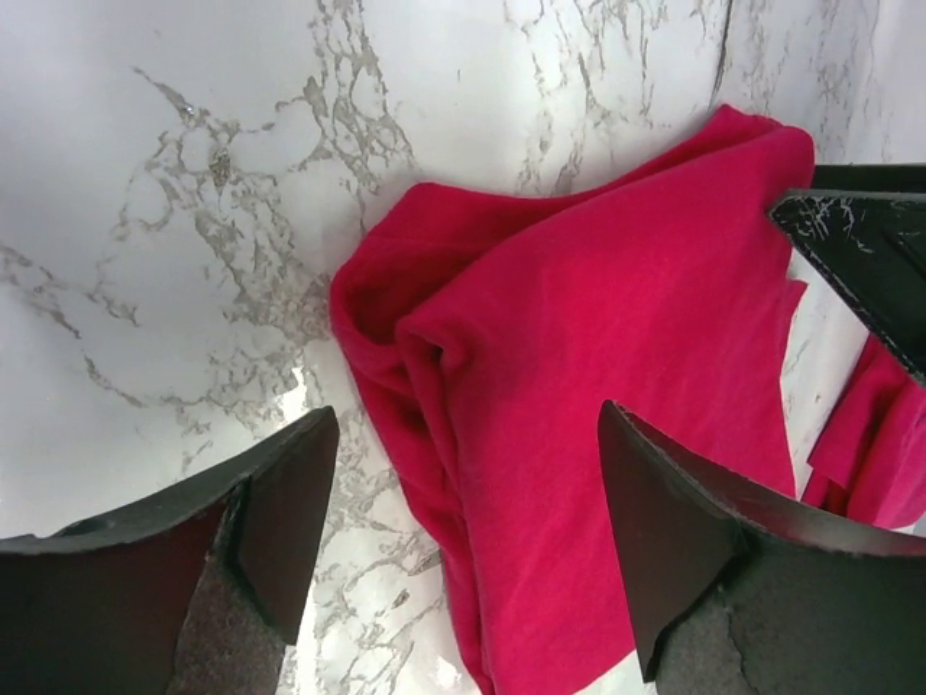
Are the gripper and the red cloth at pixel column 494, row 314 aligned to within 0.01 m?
no
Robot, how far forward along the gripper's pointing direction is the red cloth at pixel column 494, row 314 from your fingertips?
roughly 0.019 m
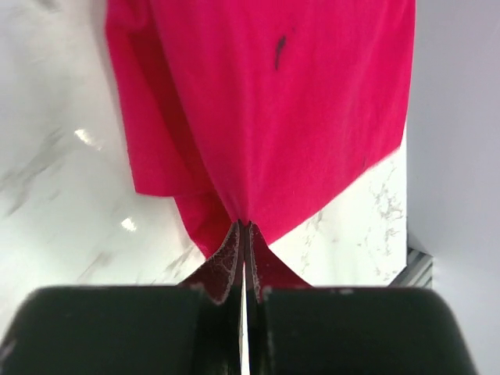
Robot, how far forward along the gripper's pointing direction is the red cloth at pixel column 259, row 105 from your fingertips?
roughly 0.075 m
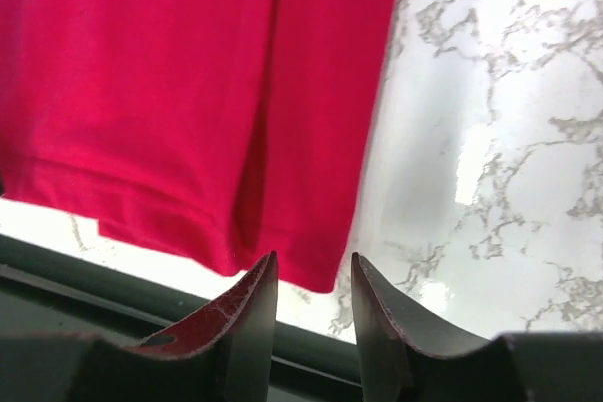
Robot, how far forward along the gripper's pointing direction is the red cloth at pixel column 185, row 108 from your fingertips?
roughly 0.062 m
